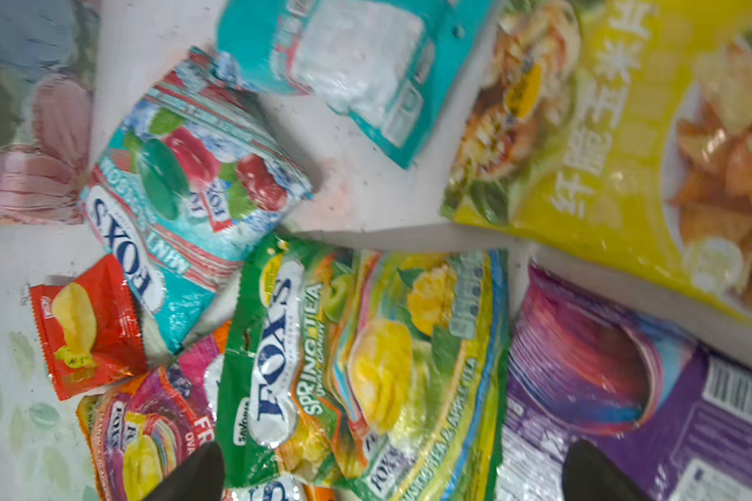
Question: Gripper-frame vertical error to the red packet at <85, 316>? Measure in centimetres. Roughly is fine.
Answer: 7 down

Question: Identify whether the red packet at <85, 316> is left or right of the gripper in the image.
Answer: left

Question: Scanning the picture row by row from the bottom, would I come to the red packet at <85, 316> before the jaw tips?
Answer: no

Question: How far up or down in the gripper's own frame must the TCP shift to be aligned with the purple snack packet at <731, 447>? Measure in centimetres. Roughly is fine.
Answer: 4 down

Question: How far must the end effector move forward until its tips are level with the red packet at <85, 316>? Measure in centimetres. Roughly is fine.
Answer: 15

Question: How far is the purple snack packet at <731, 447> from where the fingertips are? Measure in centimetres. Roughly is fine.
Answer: 14

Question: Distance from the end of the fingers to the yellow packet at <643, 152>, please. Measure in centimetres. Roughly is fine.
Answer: 15

